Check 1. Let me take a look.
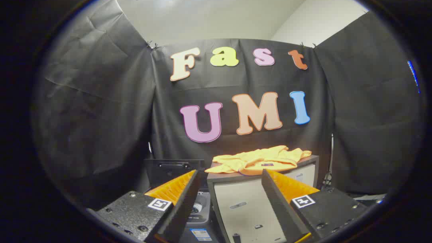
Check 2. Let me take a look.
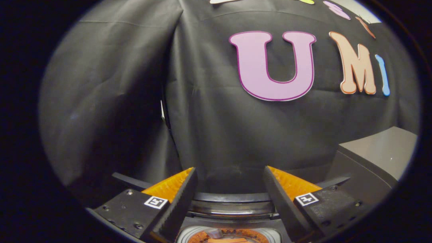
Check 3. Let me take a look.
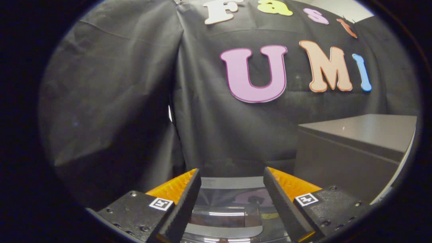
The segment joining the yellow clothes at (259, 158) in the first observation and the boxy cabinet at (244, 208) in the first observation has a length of 20.4 centimeters.
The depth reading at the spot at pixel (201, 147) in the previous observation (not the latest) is 35.3 centimeters.
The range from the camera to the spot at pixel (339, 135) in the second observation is 26.3 centimeters.
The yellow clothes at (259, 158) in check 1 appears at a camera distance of 37.2 centimeters.
